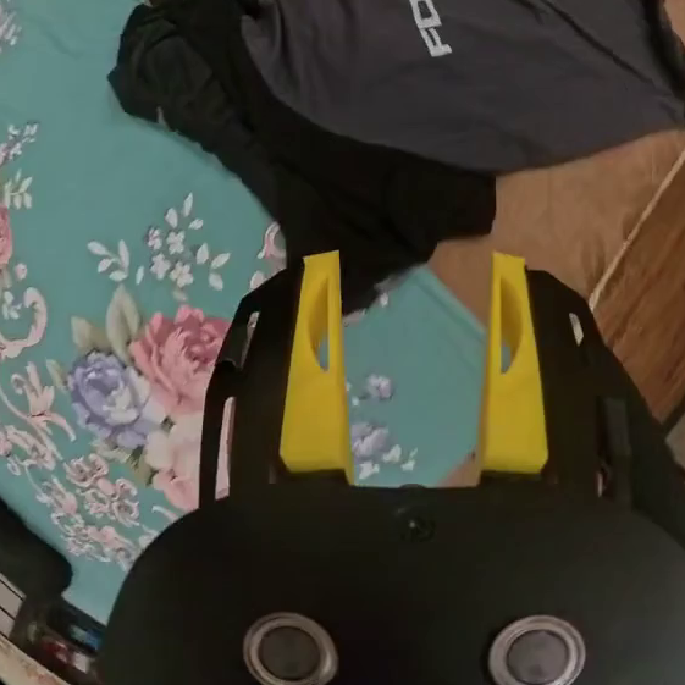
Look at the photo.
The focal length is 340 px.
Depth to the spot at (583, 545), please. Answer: 1.7in
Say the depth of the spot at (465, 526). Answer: 2.0in
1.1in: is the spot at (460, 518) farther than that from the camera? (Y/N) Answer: Y
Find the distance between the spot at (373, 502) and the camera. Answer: 2.3in
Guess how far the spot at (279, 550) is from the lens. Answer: 2.1in
